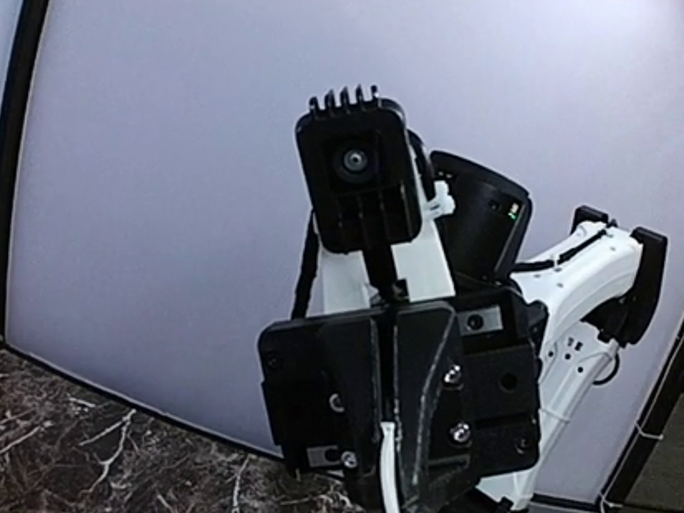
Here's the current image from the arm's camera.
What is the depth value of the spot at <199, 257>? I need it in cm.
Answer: 76.7 cm
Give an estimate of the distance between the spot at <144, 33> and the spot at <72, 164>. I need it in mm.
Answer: 223 mm
